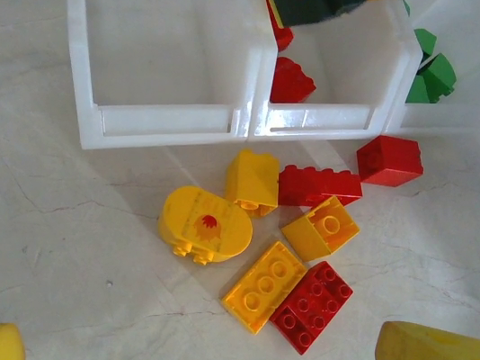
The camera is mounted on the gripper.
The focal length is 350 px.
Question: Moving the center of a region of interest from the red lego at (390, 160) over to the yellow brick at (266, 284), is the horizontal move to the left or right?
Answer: left

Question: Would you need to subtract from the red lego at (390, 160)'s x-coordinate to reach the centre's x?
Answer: yes

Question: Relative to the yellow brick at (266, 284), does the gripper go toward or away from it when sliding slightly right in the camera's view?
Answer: toward

